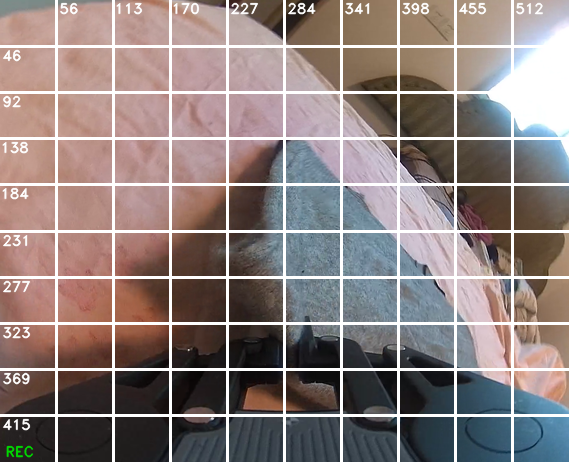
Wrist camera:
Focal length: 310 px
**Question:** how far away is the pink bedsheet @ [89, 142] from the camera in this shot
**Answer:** Estimated at 16.1 cm.

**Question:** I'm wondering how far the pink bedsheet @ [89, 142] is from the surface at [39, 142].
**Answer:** ~3.6 cm

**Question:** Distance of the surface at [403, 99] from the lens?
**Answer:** About 128.5 cm from the camera.

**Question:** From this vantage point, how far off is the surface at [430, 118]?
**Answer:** The surface at [430, 118] sits about 130.3 cm away.

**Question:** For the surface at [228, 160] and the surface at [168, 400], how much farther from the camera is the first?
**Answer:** 18.5 cm more distance.

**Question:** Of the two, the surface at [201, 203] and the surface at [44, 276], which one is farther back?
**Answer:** The surface at [201, 203] is further.

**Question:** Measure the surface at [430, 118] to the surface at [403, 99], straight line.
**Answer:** They're about 16.5 cm apart.

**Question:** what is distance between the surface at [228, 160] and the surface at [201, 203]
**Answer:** Around 6.2 cm, point to point.

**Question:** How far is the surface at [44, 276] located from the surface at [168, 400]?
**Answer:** Around 9.5 cm.

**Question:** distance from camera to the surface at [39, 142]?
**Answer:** Estimated at 13.4 cm.

